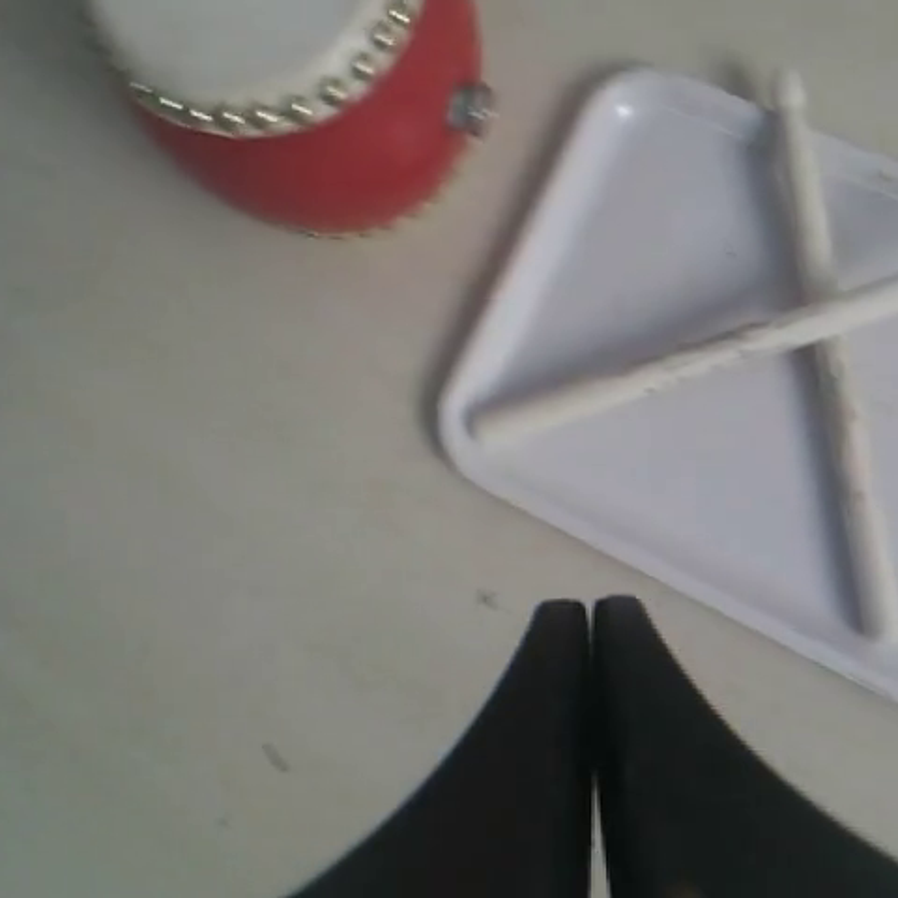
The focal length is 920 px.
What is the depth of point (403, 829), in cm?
7.0
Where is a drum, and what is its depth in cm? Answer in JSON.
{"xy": [324, 113], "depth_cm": 31.4}
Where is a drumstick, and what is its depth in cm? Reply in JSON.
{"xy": [835, 317], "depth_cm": 35.3}
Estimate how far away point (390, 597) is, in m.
0.383
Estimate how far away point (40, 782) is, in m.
0.387
